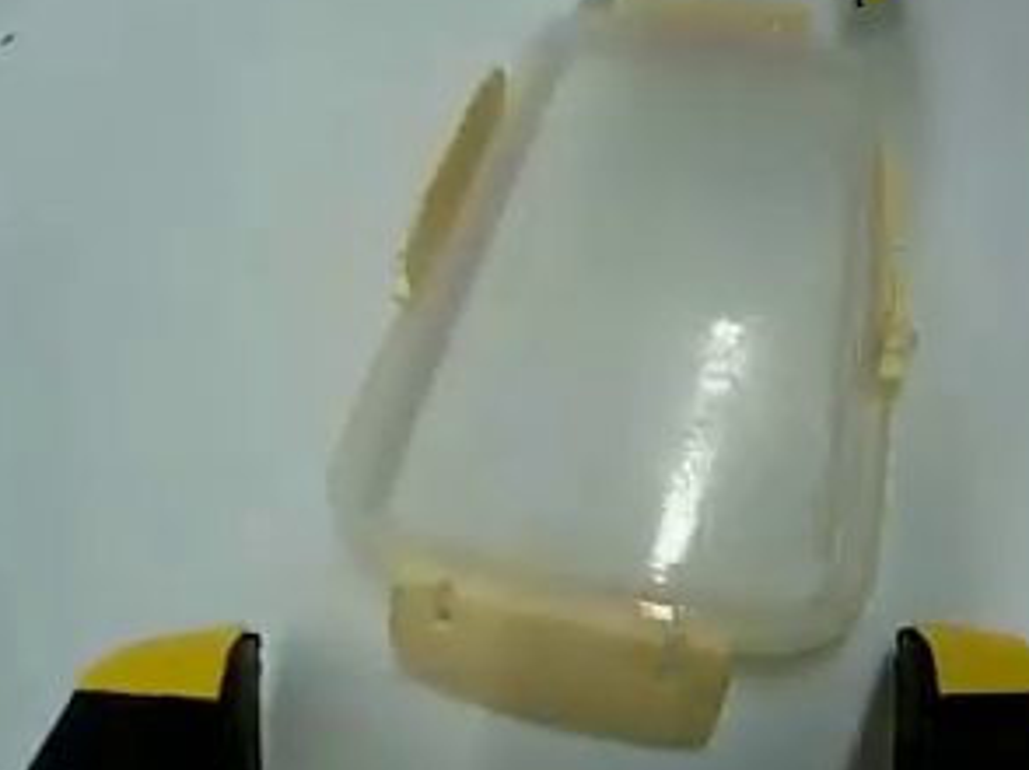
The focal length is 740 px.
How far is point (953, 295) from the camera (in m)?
0.165
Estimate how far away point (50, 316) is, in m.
0.185
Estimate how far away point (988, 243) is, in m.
0.174
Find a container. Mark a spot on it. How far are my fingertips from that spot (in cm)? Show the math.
Where the fingertips would meet: at (596, 577), depth ≈ 12.4 cm
Container: at (607, 477), depth ≈ 14.7 cm
Ahead = object depth - fingertip depth = 14.7 - 12.4 = 2.3 cm
Right of the fingertips ≈ 0.2 cm
Down from the fingertips ≈ -1.3 cm
Total distance = √(ahead² + right² + down²) = √(2.3² + 0.2² + (-1.3)²) = 2.6 cm
